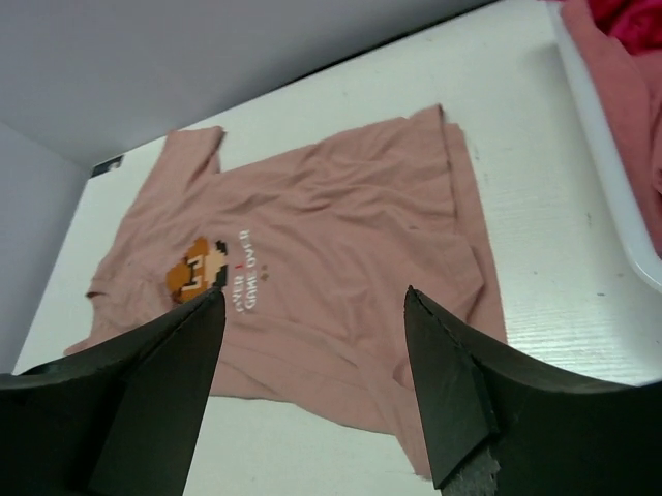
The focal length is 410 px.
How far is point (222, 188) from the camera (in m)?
0.618
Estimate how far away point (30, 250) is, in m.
0.814
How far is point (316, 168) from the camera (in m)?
0.536
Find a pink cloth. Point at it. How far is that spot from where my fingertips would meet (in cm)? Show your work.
Where the fingertips would meet: pixel (314, 299), depth ≈ 14.9 cm
Pink cloth: pixel (321, 231), depth ≈ 48.9 cm
Forward = object depth - fingertip depth = 48.9 - 14.9 = 34.0 cm
Right of the fingertips ≈ -0.6 cm
Down from the fingertips ≈ -4.3 cm
Total distance = √(forward² + right² + down²) = √(34.0² + (-0.6)² + (-4.3)²) = 34.3 cm
